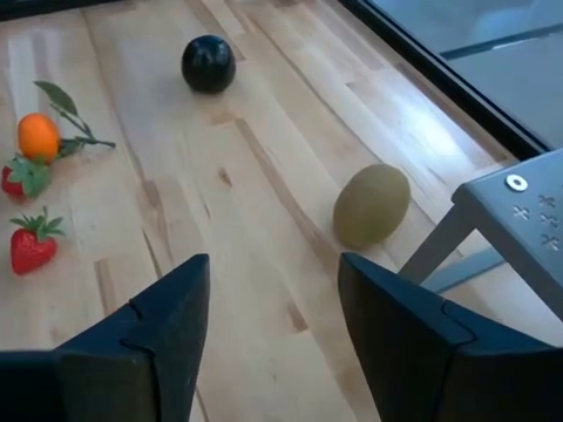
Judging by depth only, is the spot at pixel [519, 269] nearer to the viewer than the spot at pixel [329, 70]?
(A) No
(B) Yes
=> (B)
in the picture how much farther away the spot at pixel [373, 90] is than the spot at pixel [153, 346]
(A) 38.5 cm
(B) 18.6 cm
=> (A)
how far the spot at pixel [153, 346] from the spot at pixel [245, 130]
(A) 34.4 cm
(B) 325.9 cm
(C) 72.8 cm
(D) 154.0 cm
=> (A)
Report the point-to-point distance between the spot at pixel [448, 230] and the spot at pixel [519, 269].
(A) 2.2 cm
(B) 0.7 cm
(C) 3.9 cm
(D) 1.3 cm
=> (C)
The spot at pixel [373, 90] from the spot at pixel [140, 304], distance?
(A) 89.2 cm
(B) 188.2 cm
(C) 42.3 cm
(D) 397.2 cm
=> (C)
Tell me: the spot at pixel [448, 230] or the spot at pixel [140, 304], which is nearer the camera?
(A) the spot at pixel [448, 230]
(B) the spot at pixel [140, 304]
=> (B)
